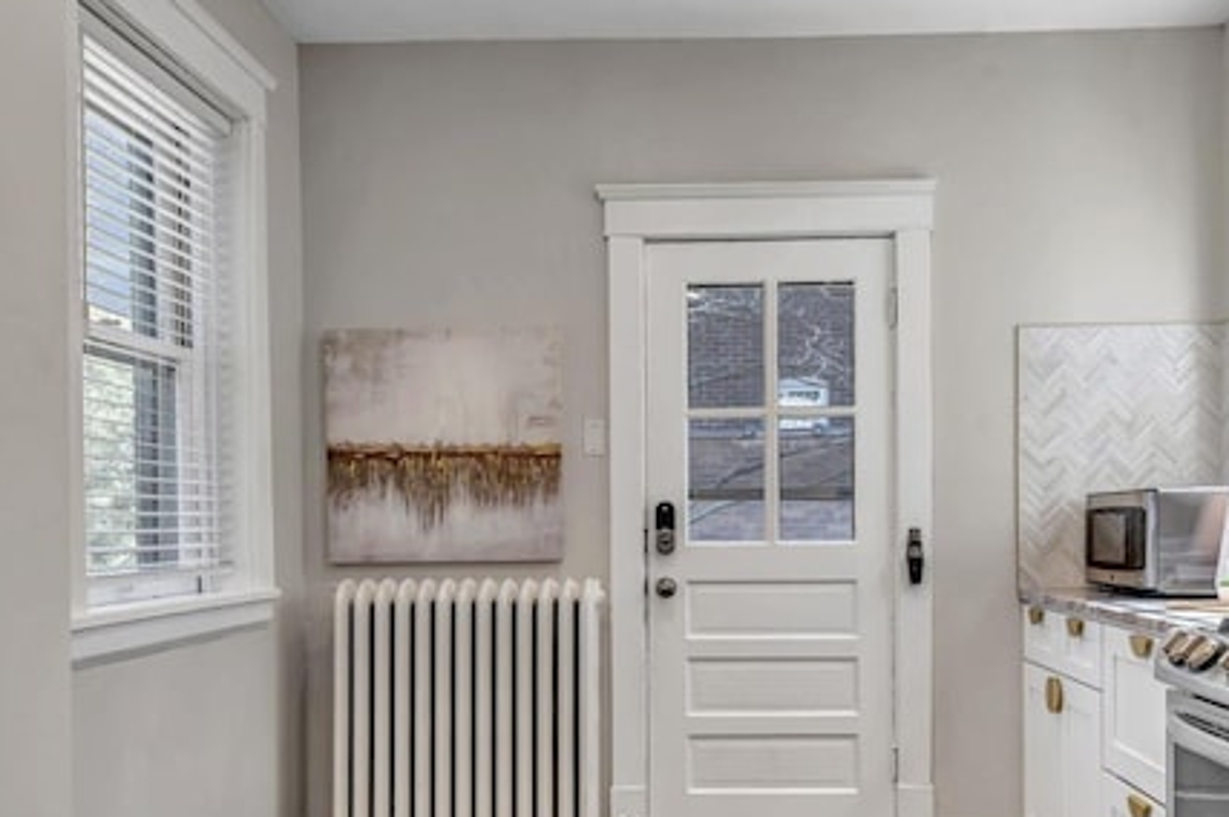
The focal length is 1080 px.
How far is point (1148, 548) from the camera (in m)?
2.807
